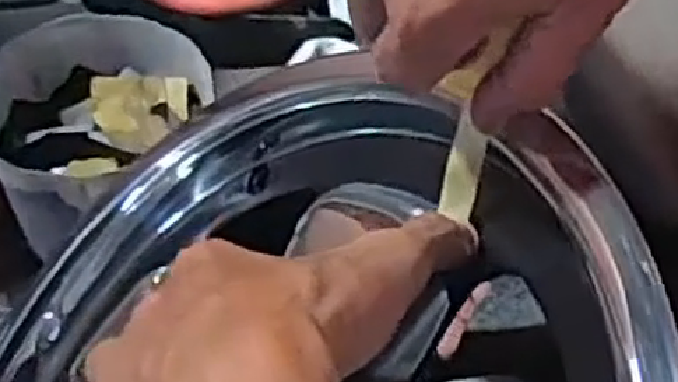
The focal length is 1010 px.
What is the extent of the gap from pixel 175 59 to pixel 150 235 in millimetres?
228

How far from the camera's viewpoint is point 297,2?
823 millimetres

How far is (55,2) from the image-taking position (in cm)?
90.9

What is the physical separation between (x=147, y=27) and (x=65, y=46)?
0.06 meters

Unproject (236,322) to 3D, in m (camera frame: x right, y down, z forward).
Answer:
(-0.027, 0.035, 0.265)

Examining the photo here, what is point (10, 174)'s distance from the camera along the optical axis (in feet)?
2.03

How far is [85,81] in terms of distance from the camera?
2.395 ft

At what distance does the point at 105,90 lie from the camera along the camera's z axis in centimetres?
70.8

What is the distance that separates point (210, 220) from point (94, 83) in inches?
10.43

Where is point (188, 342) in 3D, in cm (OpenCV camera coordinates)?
(-4.1, 4.1, 27.2)

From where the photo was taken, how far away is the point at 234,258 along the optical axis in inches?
12.53

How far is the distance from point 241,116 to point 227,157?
0.072 feet

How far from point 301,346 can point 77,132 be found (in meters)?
0.47

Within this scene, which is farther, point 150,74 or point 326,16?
point 326,16

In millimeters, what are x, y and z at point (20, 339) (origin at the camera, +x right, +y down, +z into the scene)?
(-169, 78, 521)

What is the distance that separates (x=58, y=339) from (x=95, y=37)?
0.871 feet

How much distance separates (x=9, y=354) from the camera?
518 millimetres

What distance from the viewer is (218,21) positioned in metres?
0.83

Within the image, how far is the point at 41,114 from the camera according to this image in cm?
72.6
